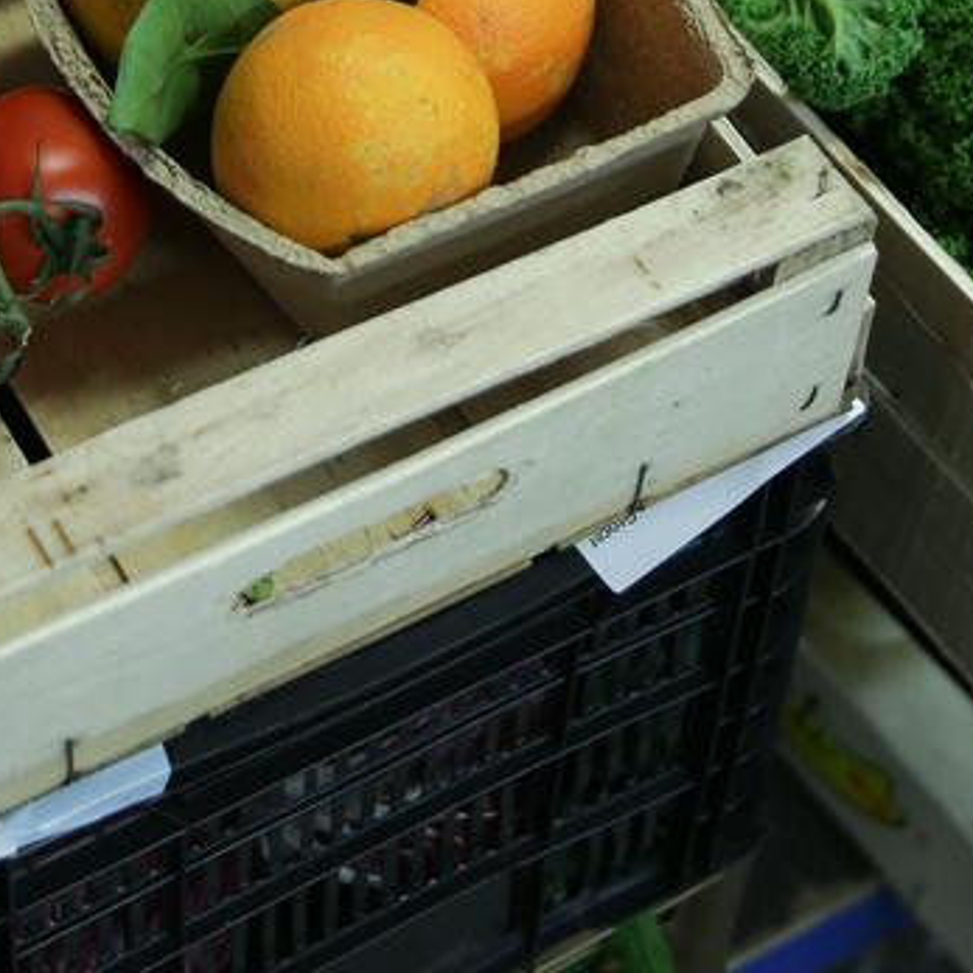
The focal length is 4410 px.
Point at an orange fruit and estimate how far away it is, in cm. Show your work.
Position in the image: (351, 121)
Opposite edges: (214, 144), (489, 99)
Size in the image = sqrt((489 - 214)**2 + (144 - 99)**2) = 279 px
Actual size ~ 7.1 cm
Depth = focal length * actual size / size in the image = 4410 * 7.1 / 279 = 112.2 cm
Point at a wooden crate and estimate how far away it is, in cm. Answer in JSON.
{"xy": [127, 399], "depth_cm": 115.8}
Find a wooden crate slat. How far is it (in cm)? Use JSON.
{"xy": [301, 413], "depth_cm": 105.2}
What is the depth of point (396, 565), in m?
1.088
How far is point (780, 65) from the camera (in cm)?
122.9
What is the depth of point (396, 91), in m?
1.106
